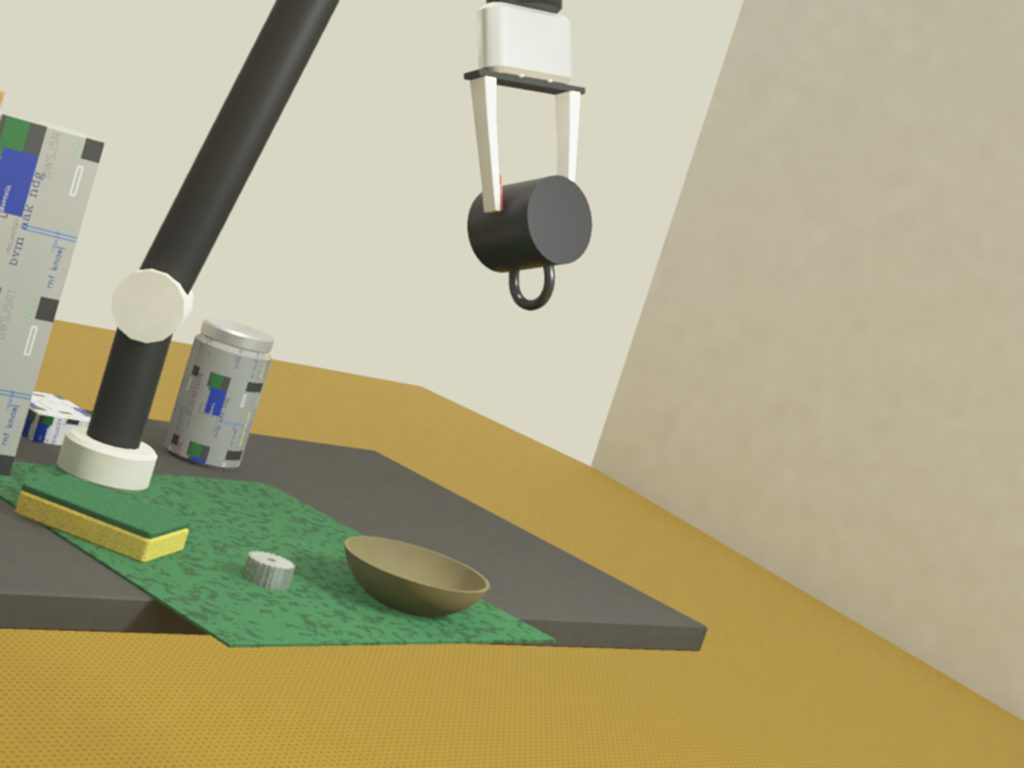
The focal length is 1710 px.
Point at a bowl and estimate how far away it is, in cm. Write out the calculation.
Position in the image: (415, 569)
Edges: (346, 558), (476, 601)
Size in the image = sqrt((476 - 346)^2 + (601 - 558)^2) = 137 px
Real size ≈ 11.0 cm
Depth = focal length * real size / size in the image = 1710 * 11.0 / 137 = 137.3 cm
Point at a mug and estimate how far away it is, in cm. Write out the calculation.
Position in the image: (531, 232)
Edges: (489, 268), (581, 190)
Size in the image = sqrt((581 - 489)^2 + (268 - 190)^2) = 121 px
Real size ≈ 10.6 cm
Depth = focal length * real size / size in the image = 1710 * 10.6 / 121 = 149.8 cm
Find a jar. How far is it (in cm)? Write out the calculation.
Position in the image: (219, 395)
Edges: (198, 465), (240, 324)
Size in the image = sqrt((240 - 198)^2 + (465 - 324)^2) = 147 px
Real size ≈ 14.5 cm
Depth = focal length * real size / size in the image = 1710 * 14.5 / 147 = 168.7 cm
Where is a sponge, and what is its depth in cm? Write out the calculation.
Position in the image: (102, 517)
Edges: (22, 487), (182, 548)
Size in the image = sqrt((182 - 22)^2 + (548 - 487)^2) = 171 px
Real size ≈ 13.1 cm
Depth = focal length * real size / size in the image = 1710 * 13.1 / 171 = 131.0 cm
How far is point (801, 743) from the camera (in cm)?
393.9
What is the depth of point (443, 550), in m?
1.662
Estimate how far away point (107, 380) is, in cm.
148.1
